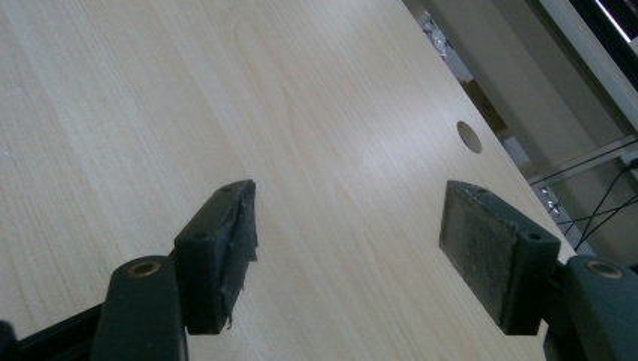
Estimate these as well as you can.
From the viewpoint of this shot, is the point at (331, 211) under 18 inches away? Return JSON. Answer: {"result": true}
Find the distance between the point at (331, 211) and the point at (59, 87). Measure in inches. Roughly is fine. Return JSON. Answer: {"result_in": 7}
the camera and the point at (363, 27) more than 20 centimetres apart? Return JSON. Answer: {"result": true}
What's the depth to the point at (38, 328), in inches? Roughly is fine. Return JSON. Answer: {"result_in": 5}
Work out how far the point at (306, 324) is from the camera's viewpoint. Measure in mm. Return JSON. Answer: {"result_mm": 186}
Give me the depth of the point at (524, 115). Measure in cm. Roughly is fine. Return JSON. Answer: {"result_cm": 75}
